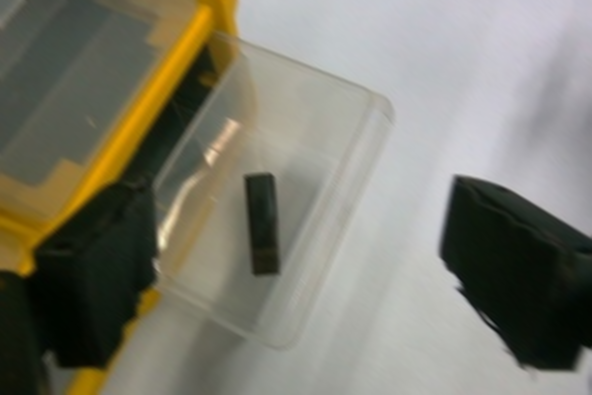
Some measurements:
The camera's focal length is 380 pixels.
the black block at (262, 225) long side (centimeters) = 5.9
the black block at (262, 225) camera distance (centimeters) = 22.2
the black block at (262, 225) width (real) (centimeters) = 1.6
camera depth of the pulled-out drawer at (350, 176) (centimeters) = 15.7
